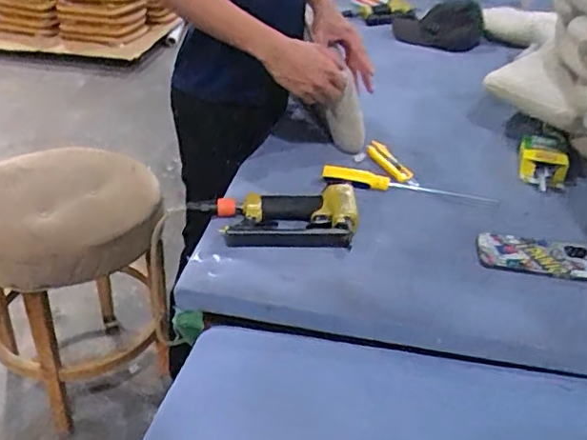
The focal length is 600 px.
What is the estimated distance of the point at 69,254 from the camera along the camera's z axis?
1.22 metres

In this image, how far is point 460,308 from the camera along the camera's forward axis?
0.77 metres

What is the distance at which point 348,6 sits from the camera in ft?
6.61

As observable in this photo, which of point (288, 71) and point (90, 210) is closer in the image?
point (288, 71)

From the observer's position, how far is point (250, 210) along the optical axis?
90.1 centimetres

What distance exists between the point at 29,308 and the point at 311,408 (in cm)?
83.6

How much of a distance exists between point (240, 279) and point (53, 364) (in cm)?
76.7

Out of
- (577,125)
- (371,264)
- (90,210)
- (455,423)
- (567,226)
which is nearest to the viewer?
(455,423)

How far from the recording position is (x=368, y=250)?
86.2 cm

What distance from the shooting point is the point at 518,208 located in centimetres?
97.4

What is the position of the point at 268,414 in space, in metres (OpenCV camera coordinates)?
(-0.028, 0.214, 0.653)

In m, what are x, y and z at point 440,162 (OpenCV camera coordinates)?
(0.266, -0.104, 1.083)

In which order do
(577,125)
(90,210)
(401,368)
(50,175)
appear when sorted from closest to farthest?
1. (401,368)
2. (577,125)
3. (90,210)
4. (50,175)

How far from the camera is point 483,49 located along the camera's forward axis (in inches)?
62.48

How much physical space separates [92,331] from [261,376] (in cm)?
128.2

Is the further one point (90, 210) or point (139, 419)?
point (139, 419)

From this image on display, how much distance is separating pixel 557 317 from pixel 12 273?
3.260 feet

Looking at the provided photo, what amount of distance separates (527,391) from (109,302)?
1.45 metres

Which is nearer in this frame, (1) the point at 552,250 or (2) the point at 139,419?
(1) the point at 552,250

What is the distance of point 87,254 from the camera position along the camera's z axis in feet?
4.06

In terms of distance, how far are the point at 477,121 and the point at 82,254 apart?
0.87 m

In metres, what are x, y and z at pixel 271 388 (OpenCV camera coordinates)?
(-0.026, 0.192, 0.679)

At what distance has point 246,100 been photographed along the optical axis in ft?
3.46
